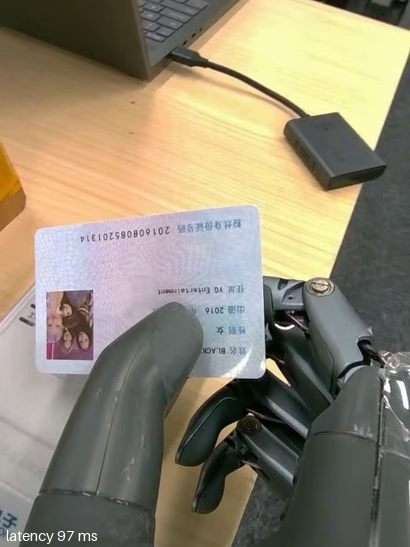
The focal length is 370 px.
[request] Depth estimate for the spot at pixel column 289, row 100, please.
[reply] 44.6 cm
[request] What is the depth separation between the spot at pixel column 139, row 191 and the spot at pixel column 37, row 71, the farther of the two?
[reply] 8.9 cm
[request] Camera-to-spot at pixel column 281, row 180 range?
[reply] 38.2 cm
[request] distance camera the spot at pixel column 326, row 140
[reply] 39.2 cm
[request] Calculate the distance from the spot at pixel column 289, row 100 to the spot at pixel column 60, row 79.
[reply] 26.7 cm
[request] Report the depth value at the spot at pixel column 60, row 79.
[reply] 44.6 cm
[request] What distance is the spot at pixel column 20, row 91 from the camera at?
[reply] 43.1 cm
